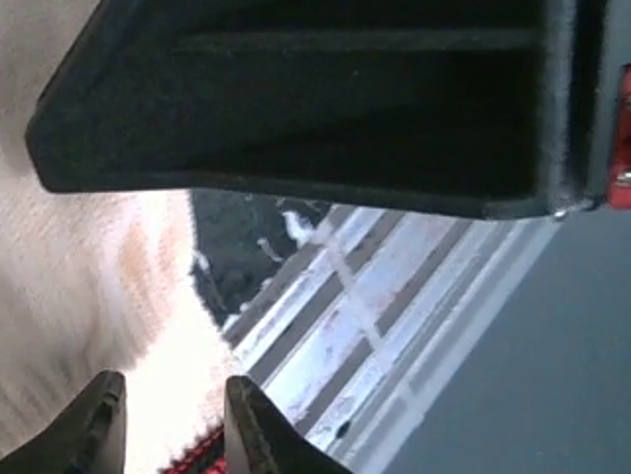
In camera coordinates, the spot at (266, 219) has a depth of 211 millimetres.
Seen from the camera, the spot at (36, 36) lies at a depth of 136 millimetres.
The spot at (258, 227) sits 209 millimetres from the camera.
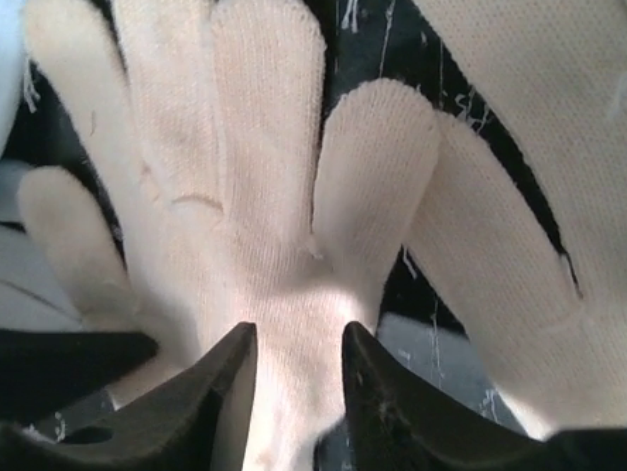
In camera coordinates, the spot at (332, 330) has a depth of 158 millimetres.
Seen from the camera, the spot at (263, 464) lies at a depth of 190 millimetres.
The spot at (475, 48) sits 112 millimetres from the camera.
